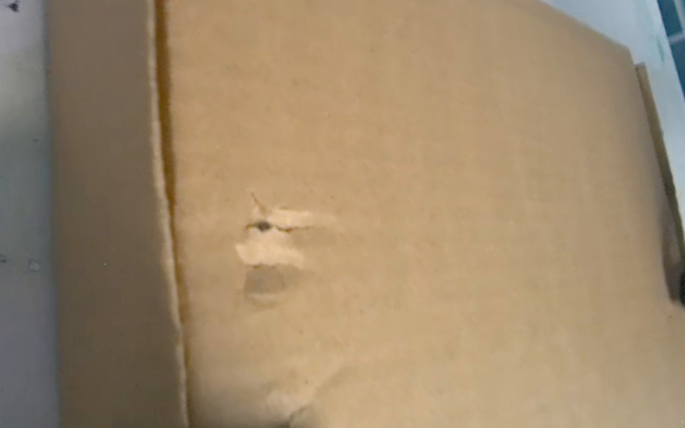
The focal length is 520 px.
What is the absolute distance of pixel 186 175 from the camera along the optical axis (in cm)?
8.8

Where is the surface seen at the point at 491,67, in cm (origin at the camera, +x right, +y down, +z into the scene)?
(4.6, -4.5, 18.8)

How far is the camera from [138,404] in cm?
8.7

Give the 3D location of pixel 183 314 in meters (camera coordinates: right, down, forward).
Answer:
(-0.027, 0.016, 0.083)

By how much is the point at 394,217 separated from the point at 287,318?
4.3cm

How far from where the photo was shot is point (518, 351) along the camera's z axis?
165 mm

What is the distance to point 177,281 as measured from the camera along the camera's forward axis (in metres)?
0.083

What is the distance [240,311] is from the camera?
92 mm

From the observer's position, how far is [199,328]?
84mm

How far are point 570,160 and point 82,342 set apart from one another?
7.31 inches

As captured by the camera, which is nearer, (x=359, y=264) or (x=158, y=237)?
(x=158, y=237)

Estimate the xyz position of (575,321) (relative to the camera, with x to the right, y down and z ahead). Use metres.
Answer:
(0.072, 0.033, 0.196)

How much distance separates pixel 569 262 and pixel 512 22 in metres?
0.082

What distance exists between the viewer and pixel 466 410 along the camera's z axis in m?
0.140

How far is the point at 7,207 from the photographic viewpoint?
110 millimetres

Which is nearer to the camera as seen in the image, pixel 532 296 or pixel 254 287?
pixel 254 287

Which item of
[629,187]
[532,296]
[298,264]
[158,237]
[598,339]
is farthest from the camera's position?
[629,187]

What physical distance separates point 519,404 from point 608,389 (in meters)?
0.060

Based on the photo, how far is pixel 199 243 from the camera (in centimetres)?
8.8

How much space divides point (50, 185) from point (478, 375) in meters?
0.119

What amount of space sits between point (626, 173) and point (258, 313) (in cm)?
21.4

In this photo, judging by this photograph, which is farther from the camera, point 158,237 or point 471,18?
point 471,18

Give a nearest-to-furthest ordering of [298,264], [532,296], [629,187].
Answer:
[298,264] → [532,296] → [629,187]
